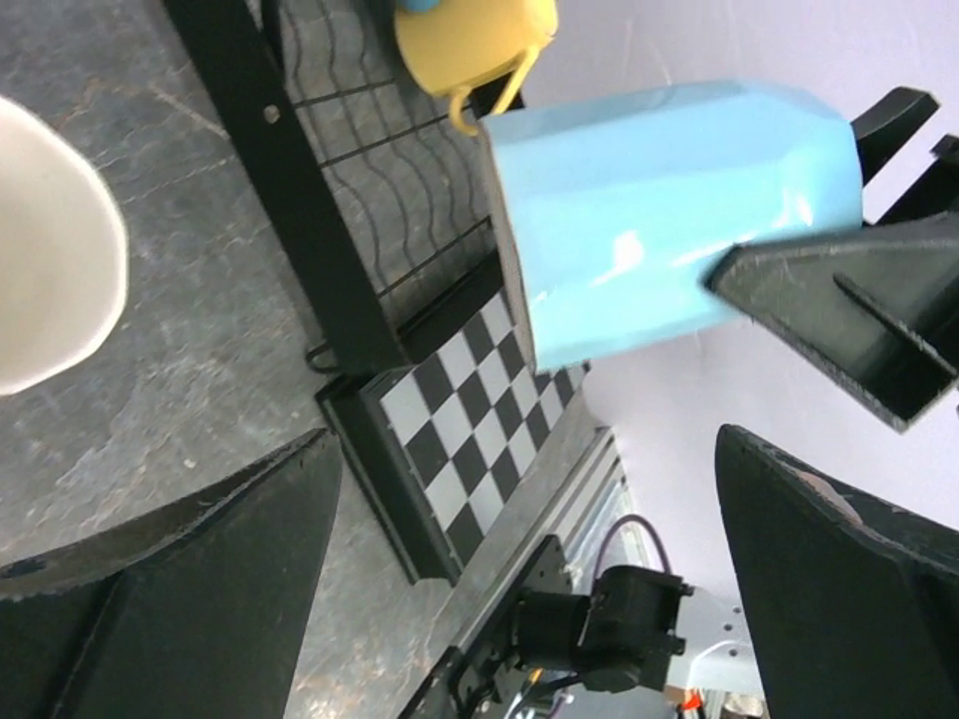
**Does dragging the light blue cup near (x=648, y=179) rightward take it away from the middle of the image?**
yes

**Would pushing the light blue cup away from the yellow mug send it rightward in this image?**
yes

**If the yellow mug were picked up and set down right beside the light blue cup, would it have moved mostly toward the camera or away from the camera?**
toward the camera

